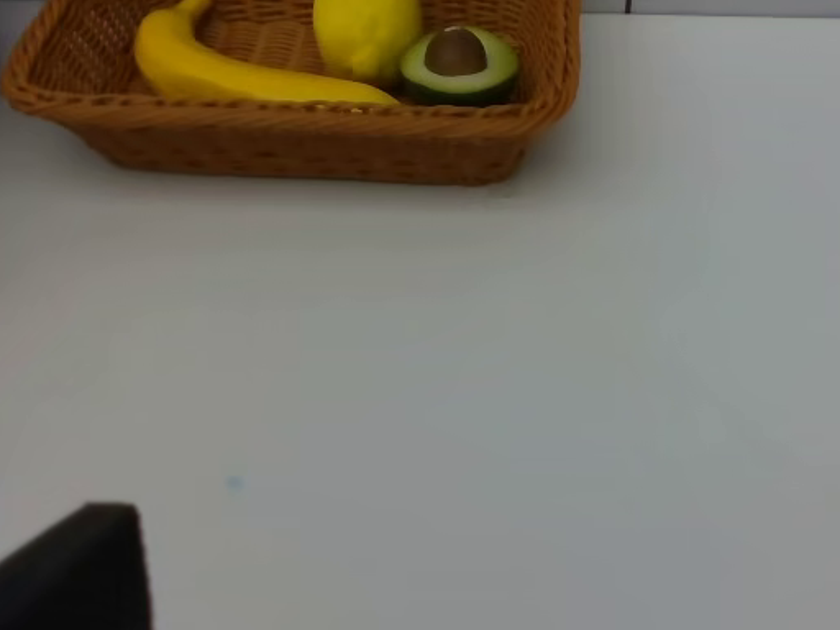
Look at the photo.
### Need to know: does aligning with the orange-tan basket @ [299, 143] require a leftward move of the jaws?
Yep.

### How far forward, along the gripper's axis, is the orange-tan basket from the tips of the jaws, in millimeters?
Approx. 407 mm.

